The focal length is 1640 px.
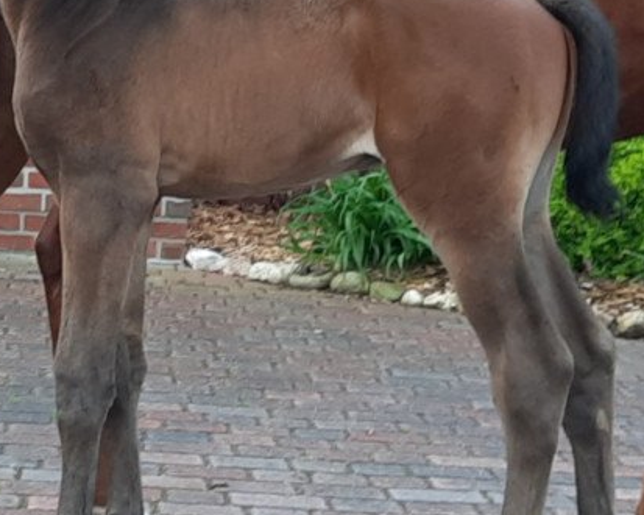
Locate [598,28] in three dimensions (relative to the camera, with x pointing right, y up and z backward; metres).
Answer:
(0.57, 0.47, -3.42)

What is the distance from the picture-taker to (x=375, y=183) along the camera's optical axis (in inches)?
361

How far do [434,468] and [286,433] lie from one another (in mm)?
650

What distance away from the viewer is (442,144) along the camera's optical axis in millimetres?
3282

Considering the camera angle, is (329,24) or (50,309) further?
(50,309)

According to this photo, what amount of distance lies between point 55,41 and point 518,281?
43.3 inches

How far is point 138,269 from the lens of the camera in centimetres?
358

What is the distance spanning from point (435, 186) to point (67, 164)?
765 millimetres

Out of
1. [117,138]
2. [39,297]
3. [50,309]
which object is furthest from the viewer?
[39,297]

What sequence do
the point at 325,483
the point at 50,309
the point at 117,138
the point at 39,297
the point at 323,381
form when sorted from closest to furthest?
1. the point at 117,138
2. the point at 50,309
3. the point at 325,483
4. the point at 323,381
5. the point at 39,297

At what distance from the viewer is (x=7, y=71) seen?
13.6ft

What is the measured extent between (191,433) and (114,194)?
2.66 meters

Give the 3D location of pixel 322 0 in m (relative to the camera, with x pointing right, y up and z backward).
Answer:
(0.00, 0.53, -3.40)

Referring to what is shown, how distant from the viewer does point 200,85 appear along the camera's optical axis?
134 inches

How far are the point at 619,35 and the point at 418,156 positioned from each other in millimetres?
1179

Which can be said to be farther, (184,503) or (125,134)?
(184,503)

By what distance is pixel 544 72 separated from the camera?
3.36m

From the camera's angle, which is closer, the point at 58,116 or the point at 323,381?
the point at 58,116

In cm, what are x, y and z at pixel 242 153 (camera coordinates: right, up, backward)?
(-17, 22, -341)

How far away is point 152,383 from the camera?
6683mm

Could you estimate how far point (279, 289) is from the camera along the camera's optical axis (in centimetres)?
889

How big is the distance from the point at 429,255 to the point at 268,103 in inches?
223

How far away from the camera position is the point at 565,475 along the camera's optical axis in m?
5.50
